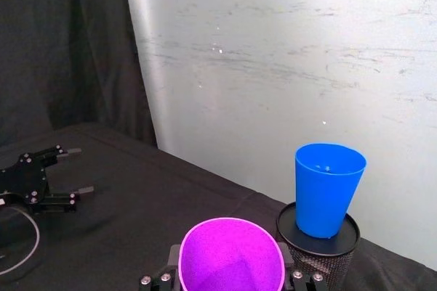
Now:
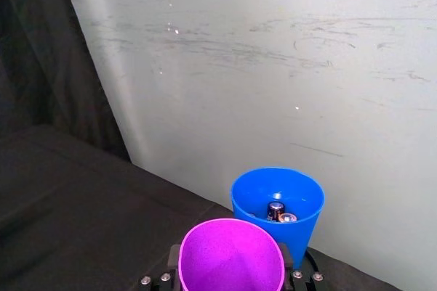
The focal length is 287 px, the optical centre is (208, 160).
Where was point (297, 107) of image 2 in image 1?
[324, 122]
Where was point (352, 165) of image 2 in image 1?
[371, 176]
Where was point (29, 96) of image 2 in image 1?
[83, 96]
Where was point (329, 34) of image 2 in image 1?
[358, 60]
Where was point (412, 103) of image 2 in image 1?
[428, 122]
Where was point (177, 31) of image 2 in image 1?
[220, 51]
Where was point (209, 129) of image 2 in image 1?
[239, 139]
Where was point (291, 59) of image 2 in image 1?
[322, 80]
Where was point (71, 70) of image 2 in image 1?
[121, 77]
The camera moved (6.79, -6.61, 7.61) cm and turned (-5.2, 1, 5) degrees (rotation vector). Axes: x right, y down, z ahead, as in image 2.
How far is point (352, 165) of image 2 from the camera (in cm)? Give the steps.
In image 1: (371, 176)
Lens distortion: small
Corrected for the turn = (371, 176) rotated by (5.2, -1, -5) degrees = (364, 136)
Parallax in y = 136 - 165 = -29 px
Pixels from centre = 136 - 160 = -24 px
Depth = (focal length * move down - pixels from centre * move ahead) / parallax = (287 * (-6.61) - (-24) * 7.61) / (-29) = (-1897.07 - (-182.64)) / (-29) = -1714.43 / (-29) = 59.1 cm
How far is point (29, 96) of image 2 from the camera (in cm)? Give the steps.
In image 1: (83, 96)
Lens distortion: small
Corrected for the turn = (83, 96) rotated by (5.2, -1, -5) degrees = (68, 79)
Parallax in x = 68 - 29 = 39 px
Pixels from centre = 68 - 208 = -140 px
Depth = (focal length * move right - pixels from centre * move ahead) / parallax = (287 * 6.79 - (-140) * 7.61) / 39 = (1948.73 - (-1065.4)) / 39 = 3014.13 / 39 = 77.3 cm
